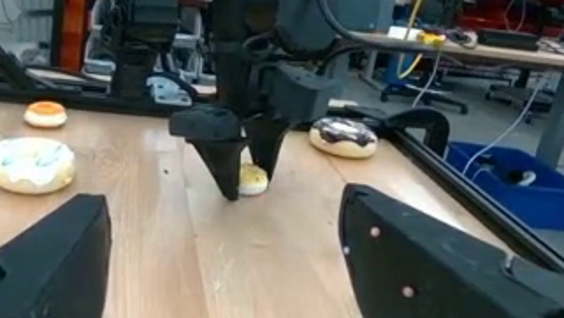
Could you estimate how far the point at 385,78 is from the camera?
11.870 feet

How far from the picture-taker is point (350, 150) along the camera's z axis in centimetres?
70.6

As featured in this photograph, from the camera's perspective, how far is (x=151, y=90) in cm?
74.1

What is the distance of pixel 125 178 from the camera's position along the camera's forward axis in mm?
540

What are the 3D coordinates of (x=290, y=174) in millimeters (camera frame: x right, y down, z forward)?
(6, 16, 626)

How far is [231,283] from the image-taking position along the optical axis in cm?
41.8

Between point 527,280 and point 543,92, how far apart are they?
164.53 inches

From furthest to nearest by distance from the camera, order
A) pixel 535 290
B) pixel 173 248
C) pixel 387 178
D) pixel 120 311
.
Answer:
pixel 387 178 → pixel 173 248 → pixel 120 311 → pixel 535 290

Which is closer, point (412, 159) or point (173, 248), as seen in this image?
point (173, 248)

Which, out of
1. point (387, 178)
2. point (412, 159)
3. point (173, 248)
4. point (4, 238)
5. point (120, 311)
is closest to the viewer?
point (120, 311)

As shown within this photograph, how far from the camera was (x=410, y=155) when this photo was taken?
2.505ft

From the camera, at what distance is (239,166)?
0.53 m

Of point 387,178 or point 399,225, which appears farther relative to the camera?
point 387,178

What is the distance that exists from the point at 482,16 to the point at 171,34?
309.4 centimetres

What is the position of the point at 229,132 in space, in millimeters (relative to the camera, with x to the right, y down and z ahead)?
(-47, -23, 497)

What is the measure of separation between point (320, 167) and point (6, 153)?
0.34 meters

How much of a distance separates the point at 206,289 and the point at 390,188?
0.30 metres

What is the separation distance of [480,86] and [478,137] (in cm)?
72.5

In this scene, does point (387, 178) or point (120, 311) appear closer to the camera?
point (120, 311)

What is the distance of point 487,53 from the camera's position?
2.48 meters

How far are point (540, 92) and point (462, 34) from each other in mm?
1544

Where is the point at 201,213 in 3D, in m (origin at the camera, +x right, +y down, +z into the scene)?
(-0.073, 0.048, 0.505)

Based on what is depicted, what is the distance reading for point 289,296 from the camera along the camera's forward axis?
42.0 centimetres
